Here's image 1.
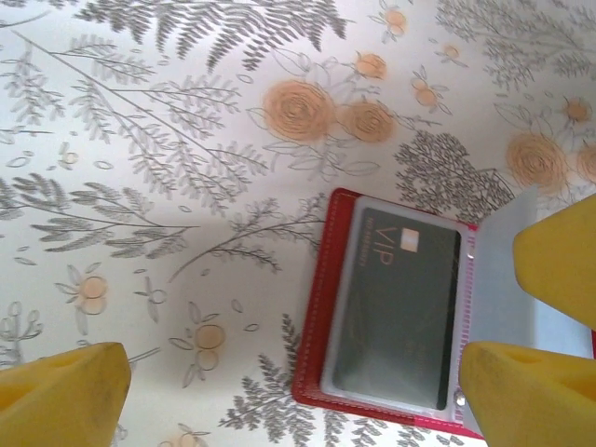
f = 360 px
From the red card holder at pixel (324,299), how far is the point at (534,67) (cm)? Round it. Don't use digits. twenty-one centimetres
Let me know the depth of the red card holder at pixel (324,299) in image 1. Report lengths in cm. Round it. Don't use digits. seventeen centimetres
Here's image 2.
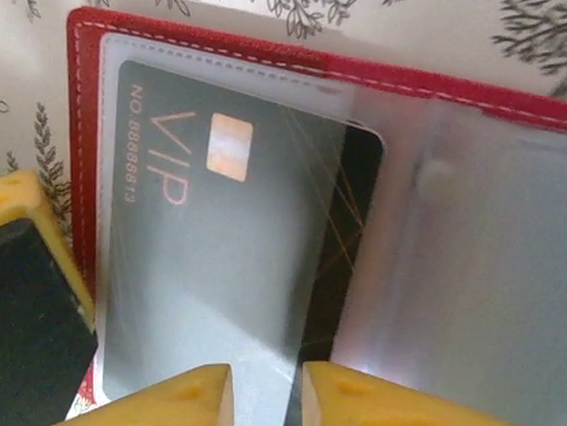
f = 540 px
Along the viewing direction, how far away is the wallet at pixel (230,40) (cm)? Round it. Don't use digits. ten centimetres
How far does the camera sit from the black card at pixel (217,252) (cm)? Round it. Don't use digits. eleven centimetres
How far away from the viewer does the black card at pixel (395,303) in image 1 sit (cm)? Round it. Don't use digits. seventeen centimetres
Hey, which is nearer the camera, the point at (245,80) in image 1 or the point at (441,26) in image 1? the point at (245,80) in image 1
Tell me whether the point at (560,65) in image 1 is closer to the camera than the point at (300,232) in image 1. no
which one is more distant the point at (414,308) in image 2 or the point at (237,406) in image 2 the point at (237,406) in image 2
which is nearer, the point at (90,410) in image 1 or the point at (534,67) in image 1 the point at (90,410) in image 1
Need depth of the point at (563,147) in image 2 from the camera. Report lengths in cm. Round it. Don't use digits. eight centimetres
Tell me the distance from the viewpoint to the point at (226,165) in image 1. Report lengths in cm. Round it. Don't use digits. nineteen centimetres
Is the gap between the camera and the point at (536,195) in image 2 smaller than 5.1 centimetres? no
